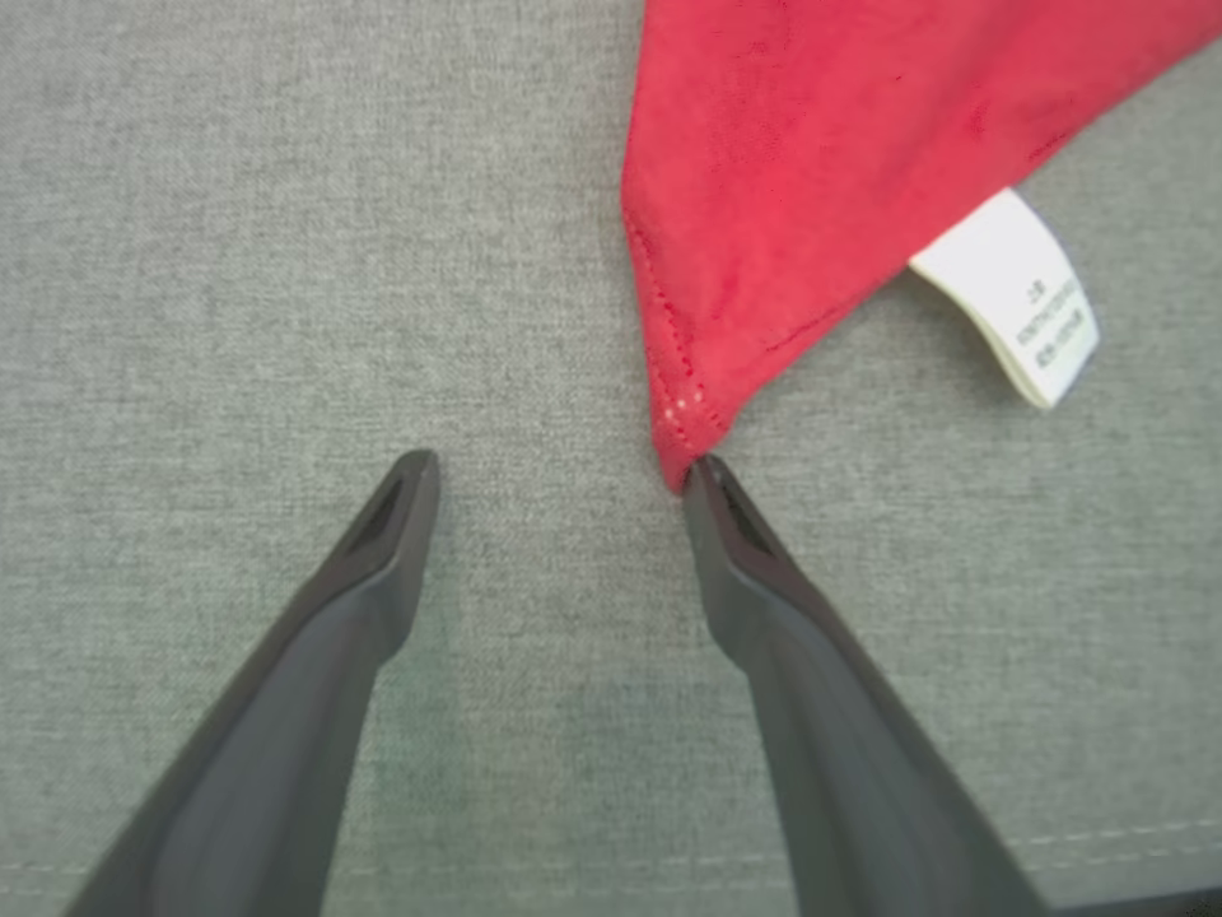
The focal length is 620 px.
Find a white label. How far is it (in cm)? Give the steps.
Location: (1012, 301)
Opposite edges: (958, 224), (1083, 367)
Apparent size = √((1083 − 958)² + (367 − 224)²) = 190 px
Actual size ≈ 3.2 cm
Depth = focal length × actual size ÷ apparent size = 620 × 3.2 ÷ 190 = 10.4 cm
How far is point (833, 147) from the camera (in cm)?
11.1
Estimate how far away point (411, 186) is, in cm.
11.6
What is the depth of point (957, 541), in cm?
10.3
